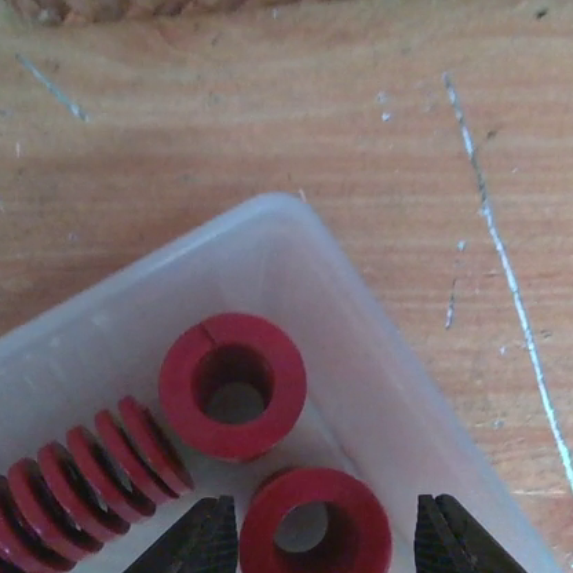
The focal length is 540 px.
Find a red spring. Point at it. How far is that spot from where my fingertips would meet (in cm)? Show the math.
Where the fingertips would meet: at (324, 520), depth ≈ 9.5 cm
Red spring: at (3, 539), depth ≈ 11.6 cm
Ahead = object depth − fingertip depth = 11.6 − 9.5 = 2.1 cm
Right of the fingertips ≈ -7.0 cm
Down from the fingertips ≈ 1.2 cm
Total distance = √(ahead² + right² + down²) = √(2.1² + (-7.0)² + 1.2²) = 7.4 cm
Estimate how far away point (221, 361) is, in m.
0.120
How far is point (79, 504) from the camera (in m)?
0.119
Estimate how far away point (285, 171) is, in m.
0.180
